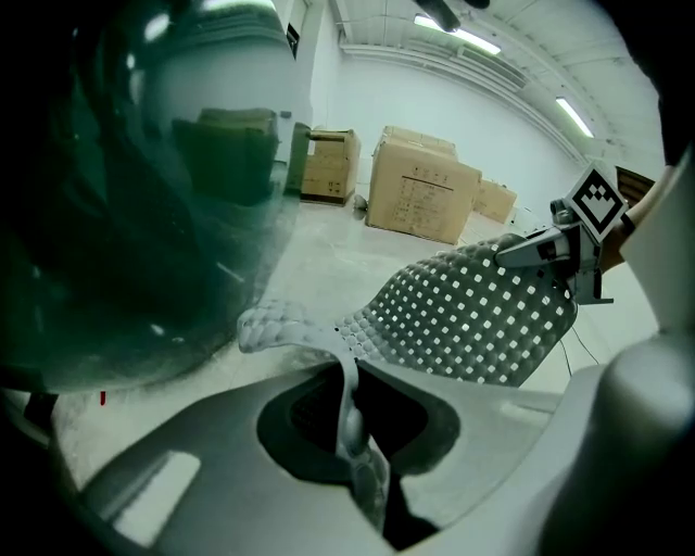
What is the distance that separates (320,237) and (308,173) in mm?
671

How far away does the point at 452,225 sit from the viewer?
31.48 inches

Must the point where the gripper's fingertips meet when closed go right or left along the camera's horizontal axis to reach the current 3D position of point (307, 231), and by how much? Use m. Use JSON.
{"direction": "left", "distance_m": 0.201}

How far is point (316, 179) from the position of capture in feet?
3.504

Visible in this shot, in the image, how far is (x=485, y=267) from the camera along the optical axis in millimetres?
208

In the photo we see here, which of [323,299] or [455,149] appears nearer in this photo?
[323,299]

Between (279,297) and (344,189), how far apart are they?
3.231 ft

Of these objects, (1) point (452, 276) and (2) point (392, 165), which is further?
(2) point (392, 165)

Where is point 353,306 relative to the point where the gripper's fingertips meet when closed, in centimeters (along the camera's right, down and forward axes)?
(0.8, 1.8, 32.6)

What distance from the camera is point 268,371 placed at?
0.895 feet

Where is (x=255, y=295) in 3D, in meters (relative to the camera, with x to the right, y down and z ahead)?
(-0.232, 0.039, 0.382)

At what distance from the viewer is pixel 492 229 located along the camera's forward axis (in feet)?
5.176

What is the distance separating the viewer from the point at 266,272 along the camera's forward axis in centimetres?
43.7

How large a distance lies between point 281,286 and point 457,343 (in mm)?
443

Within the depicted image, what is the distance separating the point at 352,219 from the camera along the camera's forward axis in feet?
3.153

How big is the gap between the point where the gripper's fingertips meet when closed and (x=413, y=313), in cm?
19.1

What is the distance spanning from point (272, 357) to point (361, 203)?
1162mm

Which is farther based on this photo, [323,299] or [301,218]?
[301,218]

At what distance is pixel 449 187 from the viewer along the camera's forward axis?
2.236 ft

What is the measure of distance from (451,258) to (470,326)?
123 mm

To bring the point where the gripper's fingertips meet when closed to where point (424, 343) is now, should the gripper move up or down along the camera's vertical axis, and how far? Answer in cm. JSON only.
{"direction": "down", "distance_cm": 4.8}

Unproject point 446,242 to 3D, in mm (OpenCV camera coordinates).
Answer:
(588, -224, 875)

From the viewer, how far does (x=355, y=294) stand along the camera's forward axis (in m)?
0.471

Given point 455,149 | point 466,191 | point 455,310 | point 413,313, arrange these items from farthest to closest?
point 455,149
point 466,191
point 413,313
point 455,310

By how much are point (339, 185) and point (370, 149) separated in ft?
7.137

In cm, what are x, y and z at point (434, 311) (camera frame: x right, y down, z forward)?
(13.8, 4.9, 23.9)

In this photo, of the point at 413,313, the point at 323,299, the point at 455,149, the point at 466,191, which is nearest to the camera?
the point at 413,313
